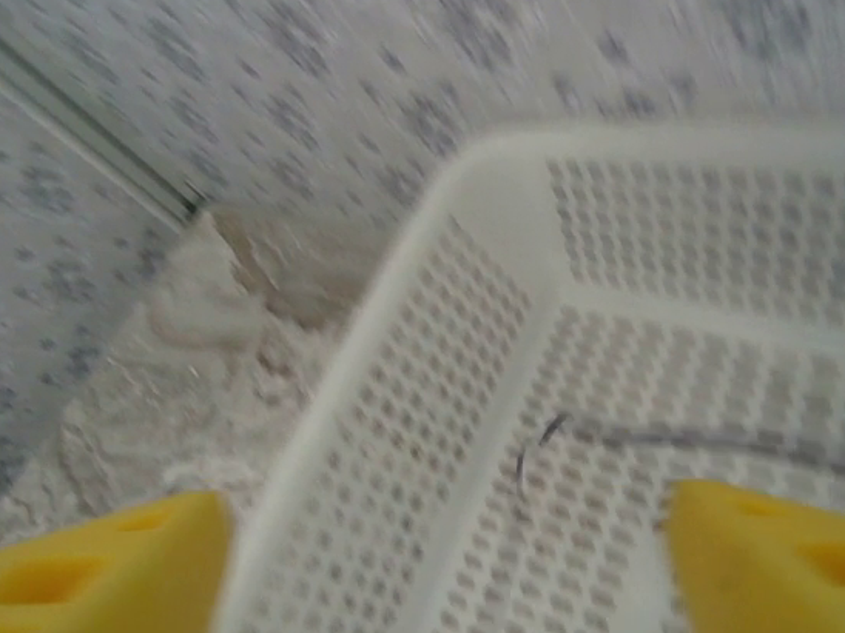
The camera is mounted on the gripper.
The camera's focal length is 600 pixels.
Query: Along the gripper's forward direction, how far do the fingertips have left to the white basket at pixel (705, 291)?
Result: approx. 203 millimetres
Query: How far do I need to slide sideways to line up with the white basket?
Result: right by 135 millimetres
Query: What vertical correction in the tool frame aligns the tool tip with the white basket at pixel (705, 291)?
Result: down by 60 millimetres
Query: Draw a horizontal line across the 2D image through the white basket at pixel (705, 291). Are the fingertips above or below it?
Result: below
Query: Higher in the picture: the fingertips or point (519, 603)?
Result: the fingertips
